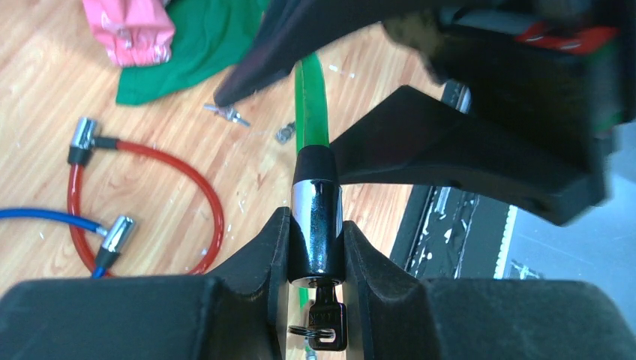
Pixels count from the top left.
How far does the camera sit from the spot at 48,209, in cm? about 39 cm
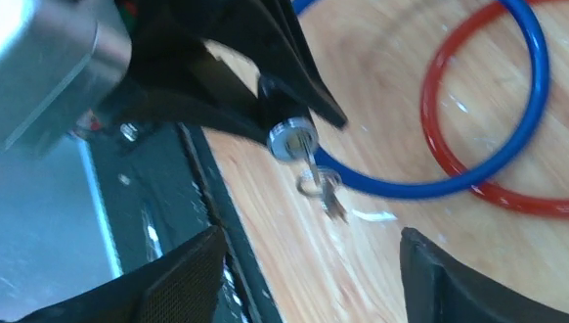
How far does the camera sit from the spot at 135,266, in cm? about 43 cm
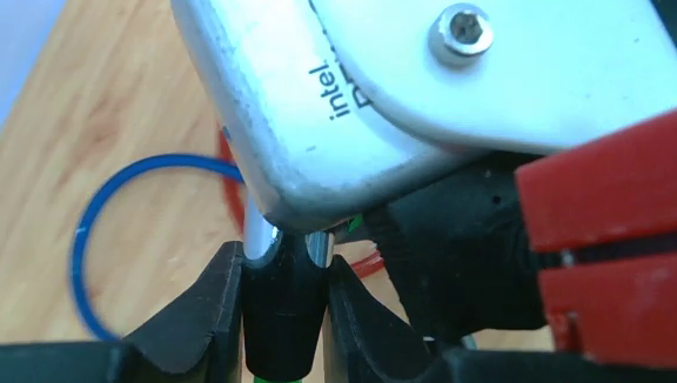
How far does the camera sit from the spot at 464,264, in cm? about 10 cm
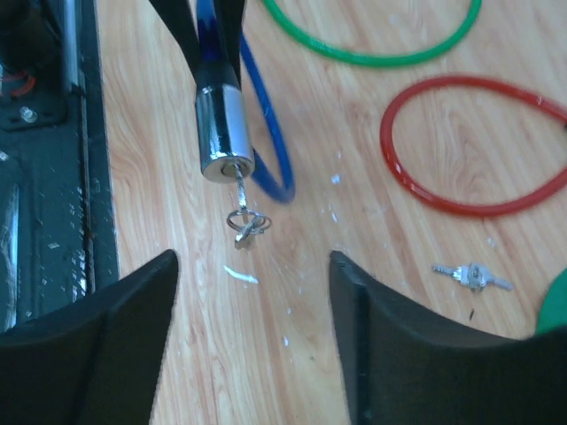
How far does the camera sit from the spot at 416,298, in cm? about 35 cm
